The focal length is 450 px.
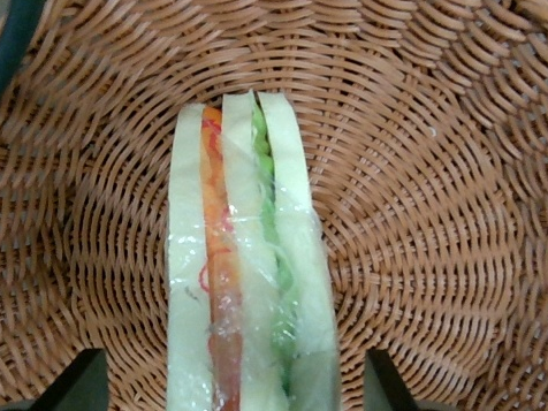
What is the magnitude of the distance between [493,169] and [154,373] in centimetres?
18.9

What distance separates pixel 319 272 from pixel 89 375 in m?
0.077

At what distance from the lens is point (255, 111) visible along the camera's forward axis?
0.565ft

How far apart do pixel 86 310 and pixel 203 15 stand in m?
0.150

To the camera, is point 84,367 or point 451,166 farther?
point 451,166

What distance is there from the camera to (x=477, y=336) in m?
0.208

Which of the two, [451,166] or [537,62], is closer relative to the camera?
[537,62]

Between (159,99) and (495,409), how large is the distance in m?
0.210

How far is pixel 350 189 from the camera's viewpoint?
7.90 inches

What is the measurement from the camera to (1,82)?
16.3cm

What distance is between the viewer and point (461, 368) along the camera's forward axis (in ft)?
0.701

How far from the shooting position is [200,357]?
0.122m

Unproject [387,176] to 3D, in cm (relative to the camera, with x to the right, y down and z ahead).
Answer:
(5.0, -1.3, 19.8)

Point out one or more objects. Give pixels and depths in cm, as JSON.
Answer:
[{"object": "sandwich", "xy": [248, 325], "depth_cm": 12.7}]

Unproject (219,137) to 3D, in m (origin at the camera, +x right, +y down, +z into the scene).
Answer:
(-0.020, -0.025, 0.163)

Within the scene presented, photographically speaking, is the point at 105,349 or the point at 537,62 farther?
the point at 105,349

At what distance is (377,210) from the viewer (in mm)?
202

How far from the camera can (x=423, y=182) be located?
0.196 metres
